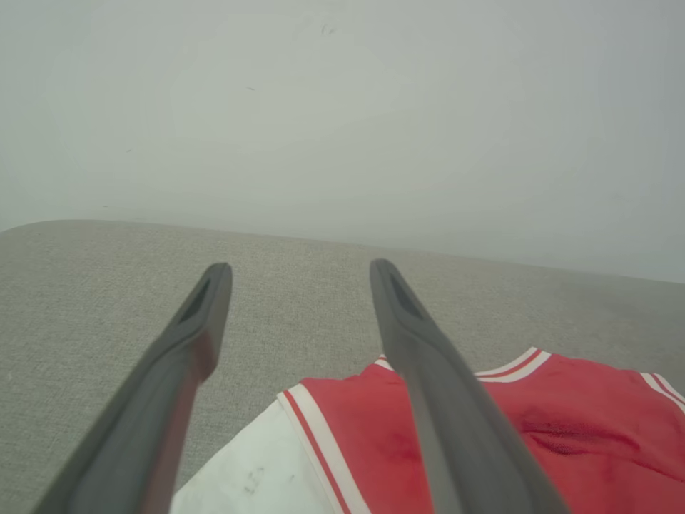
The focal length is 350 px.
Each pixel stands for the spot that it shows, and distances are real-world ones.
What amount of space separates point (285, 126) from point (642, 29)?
1.811 feet

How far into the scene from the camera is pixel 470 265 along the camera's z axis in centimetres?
46.2

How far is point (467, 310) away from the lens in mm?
360

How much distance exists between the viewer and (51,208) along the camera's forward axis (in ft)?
1.979

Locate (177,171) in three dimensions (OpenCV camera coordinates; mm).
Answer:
(-285, -147, 579)

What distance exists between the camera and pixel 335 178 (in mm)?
597

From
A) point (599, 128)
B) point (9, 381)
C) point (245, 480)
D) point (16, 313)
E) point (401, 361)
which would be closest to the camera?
point (401, 361)

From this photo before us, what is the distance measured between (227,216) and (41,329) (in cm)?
39.1

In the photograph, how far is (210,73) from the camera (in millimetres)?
506

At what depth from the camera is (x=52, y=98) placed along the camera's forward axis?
1.668 ft

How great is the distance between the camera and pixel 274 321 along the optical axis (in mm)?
303

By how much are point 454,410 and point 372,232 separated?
23.36 inches

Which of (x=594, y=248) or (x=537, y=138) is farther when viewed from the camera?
(x=594, y=248)

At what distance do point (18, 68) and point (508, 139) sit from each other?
788 millimetres

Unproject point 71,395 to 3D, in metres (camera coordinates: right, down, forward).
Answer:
(-0.179, 0.092, 0.217)

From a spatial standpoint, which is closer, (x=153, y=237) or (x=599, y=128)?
(x=153, y=237)

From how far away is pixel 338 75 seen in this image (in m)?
0.518

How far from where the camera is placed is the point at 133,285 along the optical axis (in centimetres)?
31.9

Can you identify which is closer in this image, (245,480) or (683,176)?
(245,480)

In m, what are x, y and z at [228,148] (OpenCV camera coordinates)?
(-0.189, -0.181, 0.563)

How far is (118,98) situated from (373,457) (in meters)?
0.609

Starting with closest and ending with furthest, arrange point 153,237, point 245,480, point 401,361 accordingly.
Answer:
1. point 401,361
2. point 245,480
3. point 153,237

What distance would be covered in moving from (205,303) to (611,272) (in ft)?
2.800
